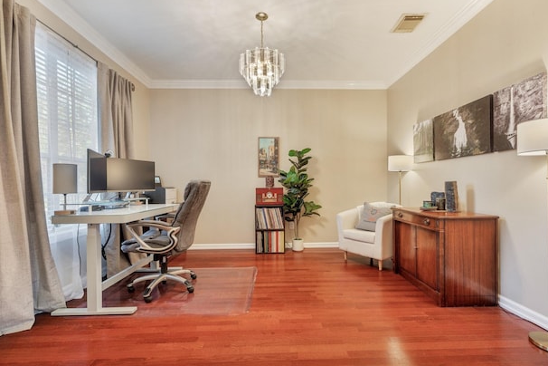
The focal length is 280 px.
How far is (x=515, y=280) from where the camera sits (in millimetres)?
2196

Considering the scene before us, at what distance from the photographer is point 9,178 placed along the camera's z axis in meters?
1.97

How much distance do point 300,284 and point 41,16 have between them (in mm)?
3387

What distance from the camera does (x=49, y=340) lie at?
6.23ft

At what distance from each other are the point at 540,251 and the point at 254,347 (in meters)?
2.10

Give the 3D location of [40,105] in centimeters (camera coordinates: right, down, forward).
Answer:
(-198, -66, 240)

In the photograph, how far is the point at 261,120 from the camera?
15.1 feet

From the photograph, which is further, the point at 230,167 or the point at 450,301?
the point at 230,167

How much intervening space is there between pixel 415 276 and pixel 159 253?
248 centimetres

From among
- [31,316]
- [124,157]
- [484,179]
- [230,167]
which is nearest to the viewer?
[31,316]

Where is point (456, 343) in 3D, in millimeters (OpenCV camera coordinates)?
(1173, 1033, 1814)

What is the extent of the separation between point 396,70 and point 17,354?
4846 millimetres

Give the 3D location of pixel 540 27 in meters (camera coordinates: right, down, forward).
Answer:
(1.88, -1.09, 1.98)

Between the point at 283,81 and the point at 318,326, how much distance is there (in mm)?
3591

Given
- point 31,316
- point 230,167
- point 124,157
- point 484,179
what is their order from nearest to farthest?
point 31,316 < point 484,179 < point 124,157 < point 230,167

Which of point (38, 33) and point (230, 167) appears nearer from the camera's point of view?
point (38, 33)

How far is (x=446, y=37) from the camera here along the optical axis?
2.97 metres

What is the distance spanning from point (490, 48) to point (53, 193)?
386 cm

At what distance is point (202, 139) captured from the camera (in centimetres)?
459

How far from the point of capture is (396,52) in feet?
11.6

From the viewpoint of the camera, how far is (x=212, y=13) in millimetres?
2675

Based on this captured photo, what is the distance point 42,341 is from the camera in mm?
1886

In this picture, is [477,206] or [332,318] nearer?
[332,318]
